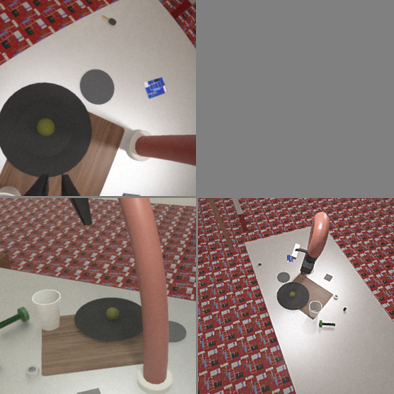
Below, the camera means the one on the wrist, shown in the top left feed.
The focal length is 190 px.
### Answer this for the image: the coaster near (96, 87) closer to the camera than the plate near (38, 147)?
no

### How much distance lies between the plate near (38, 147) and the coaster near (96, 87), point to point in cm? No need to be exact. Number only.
23

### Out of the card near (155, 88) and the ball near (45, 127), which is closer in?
ball

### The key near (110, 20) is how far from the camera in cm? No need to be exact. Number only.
61

